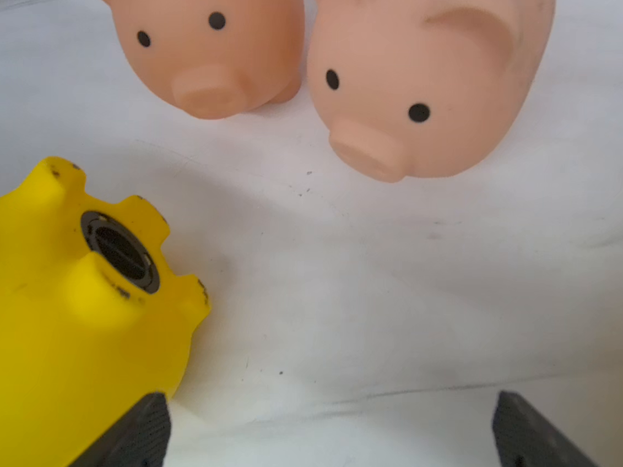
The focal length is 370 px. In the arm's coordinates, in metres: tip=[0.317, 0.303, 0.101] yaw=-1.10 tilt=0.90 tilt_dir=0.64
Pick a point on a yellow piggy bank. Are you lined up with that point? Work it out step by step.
Yellow piggy bank: pixel (29, 337)
Spot straight below the gripper: (367, 403)
Error right in the image ≈ -0.097 m
Error up in the image ≈ 0.019 m
Image right, in the arm's axes = (cos(yaw), sin(yaw)) = (cos(-1.10), sin(-1.10)) = (0.454, -0.891)
Image up, in the arm's axes = (-sin(yaw), cos(yaw)) = (0.891, 0.454)
Move = error right × image right + error up × image up = -0.097 × (0.454, -0.891) + 0.019 × (0.891, 0.454) = (-0.027, 0.095) m
Target = tip + move = (0.317, 0.303) + (-0.027, 0.095) = (0.290, 0.398) m
Distance to move = √((-0.027)² + 0.095²) = 0.099 m
Lined up (within 0.02 m)? 0.099 ≥ 0.02, so no
